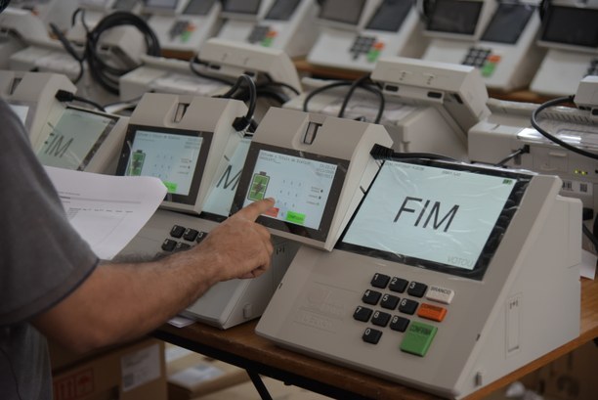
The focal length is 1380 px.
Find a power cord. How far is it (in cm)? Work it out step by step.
Location: (93, 42)
Opposite edges: (71, 56), (153, 32)
Size in pixels = √((153 − 71)² + (56 − 32)²) = 85 px
True size ≈ 24.1 cm
Depth = focal length × true size ÷ size in pixels = 1380 × 24.1 ÷ 85 = 391.3 cm
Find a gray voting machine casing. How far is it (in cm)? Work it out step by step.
Location: (309, 172)
Opposite edges: (258, 217), (369, 123)
Size in pixels = √((369 − 258)² + (217 − 123)²) = 145 px
True size ≈ 22.7 cm
Depth = focal length × true size ÷ size in pixels = 1380 × 22.7 ÷ 145 = 216.0 cm
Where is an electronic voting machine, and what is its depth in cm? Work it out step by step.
Location: (438, 280)
Opposite edges: (256, 330), (578, 242)
Size in pixels = √((578 − 256)² + (330 − 242)²) = 334 px
True size ≈ 48.5 cm
Depth = focal length × true size ÷ size in pixels = 1380 × 48.5 ÷ 334 = 200.4 cm
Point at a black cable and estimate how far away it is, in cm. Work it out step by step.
Location: (405, 155)
Opposite edges: (369, 152), (457, 160)
Size in pixels = √((457 − 369)² + (160 − 152)²) = 88 px
True size ≈ 13.9 cm
Depth = focal length × true size ÷ size in pixels = 1380 × 13.9 ÷ 88 = 218.0 cm
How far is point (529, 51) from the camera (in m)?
4.366
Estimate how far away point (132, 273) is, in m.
1.827
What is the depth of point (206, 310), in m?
2.154
